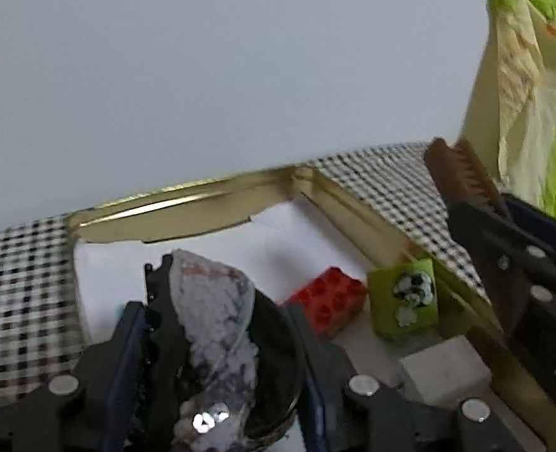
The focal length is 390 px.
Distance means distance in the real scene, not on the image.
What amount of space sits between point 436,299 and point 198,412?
166 mm

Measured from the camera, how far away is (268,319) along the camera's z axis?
10.3cm

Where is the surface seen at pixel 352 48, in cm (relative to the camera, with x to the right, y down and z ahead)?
(8.5, -18.7, 38.1)

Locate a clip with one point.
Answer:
(209, 352)

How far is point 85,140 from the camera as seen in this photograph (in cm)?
29.0

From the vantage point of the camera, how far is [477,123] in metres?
0.528

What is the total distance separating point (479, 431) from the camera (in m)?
0.064

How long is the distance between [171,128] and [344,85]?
19.7cm

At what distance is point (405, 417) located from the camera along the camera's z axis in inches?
2.77

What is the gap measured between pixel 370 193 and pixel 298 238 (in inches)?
4.70

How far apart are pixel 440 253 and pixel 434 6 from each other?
300 mm

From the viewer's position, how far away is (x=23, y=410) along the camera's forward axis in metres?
0.058

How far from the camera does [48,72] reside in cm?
24.4

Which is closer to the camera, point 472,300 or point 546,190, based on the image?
point 472,300

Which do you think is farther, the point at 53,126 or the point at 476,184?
the point at 53,126

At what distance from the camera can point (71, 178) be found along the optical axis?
0.983ft

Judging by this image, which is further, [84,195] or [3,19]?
[84,195]

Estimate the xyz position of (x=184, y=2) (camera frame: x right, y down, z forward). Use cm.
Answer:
(-7.0, -18.0, 26.9)
